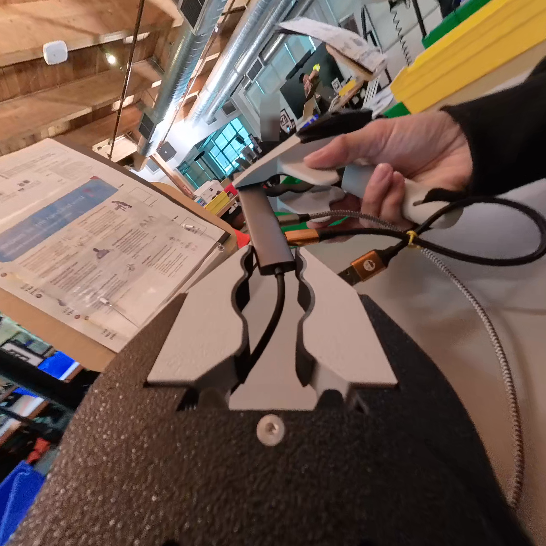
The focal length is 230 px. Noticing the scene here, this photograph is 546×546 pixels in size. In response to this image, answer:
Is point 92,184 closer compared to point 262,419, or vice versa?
point 262,419

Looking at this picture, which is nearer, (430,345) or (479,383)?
(479,383)

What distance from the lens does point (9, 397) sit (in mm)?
2159

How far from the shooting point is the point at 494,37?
48.3 cm

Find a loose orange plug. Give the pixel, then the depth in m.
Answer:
(369, 266), 0.140 m

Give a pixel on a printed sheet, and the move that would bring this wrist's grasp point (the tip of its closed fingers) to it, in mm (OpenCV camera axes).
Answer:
(88, 251), offset (-307, -22, 230)

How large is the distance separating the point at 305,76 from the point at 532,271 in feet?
19.560

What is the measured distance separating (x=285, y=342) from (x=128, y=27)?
4.684 metres

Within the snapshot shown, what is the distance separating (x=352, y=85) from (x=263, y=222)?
213.05 inches

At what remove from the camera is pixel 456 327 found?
0.177 meters

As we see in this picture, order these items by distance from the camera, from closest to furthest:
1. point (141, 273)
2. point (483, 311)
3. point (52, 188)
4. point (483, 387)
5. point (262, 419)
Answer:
point (262, 419) → point (483, 387) → point (483, 311) → point (141, 273) → point (52, 188)

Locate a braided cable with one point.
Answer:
(322, 214)

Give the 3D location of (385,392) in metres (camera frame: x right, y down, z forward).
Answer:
(0.030, 0.032, 0.062)

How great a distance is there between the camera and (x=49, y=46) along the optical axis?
2.398m

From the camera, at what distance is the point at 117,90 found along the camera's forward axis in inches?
155.33

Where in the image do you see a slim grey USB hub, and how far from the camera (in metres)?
(266,233), 0.145 metres

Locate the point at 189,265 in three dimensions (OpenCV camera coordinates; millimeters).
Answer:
(-152, -14, 418)

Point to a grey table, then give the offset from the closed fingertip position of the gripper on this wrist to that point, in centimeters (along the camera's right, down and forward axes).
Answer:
[443, 325], offset (13.7, 5.6, 3.2)

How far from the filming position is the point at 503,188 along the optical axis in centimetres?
17.0

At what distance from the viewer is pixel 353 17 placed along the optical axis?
1.691m

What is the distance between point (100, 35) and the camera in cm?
277.3

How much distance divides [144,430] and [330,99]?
17.150 ft
